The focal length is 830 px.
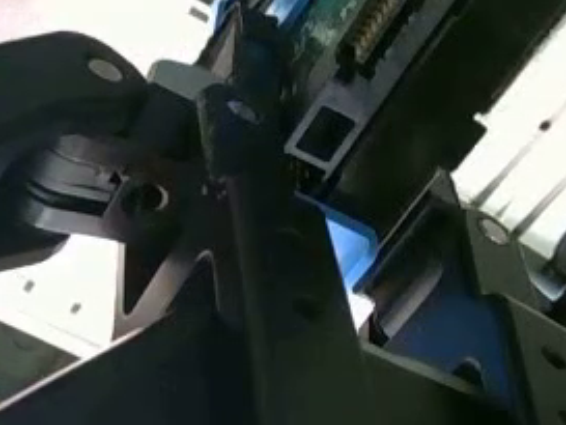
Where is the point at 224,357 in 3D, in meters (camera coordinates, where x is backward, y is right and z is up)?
(-0.080, -0.006, -0.014)

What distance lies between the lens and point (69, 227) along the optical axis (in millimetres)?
108

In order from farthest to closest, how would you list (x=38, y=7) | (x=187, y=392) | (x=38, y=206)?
(x=38, y=7) → (x=38, y=206) → (x=187, y=392)

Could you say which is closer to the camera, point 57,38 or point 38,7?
point 57,38

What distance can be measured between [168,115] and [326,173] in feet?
0.090

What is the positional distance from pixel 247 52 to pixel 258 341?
0.073 m

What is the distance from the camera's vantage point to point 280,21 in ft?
0.488

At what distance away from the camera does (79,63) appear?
0.107 m

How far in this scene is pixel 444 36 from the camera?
0.385 feet

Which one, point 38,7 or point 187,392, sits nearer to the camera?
point 187,392

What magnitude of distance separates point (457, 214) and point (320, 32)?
36mm

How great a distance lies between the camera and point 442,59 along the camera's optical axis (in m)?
0.119

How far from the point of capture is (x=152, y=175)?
111 mm

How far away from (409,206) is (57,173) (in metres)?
0.056

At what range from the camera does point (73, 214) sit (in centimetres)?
10.7

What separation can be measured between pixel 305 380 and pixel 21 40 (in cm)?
6.0

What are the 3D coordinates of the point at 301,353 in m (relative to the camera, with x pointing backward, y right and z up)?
(-0.077, 0.002, -0.013)

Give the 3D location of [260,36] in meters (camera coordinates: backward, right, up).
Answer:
(-0.143, -0.004, 0.031)

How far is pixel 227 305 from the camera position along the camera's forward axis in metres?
0.083

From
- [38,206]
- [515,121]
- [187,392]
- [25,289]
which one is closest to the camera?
[187,392]

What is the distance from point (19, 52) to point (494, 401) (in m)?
0.070

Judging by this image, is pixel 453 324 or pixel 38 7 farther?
pixel 38 7

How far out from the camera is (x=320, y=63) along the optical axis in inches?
4.94
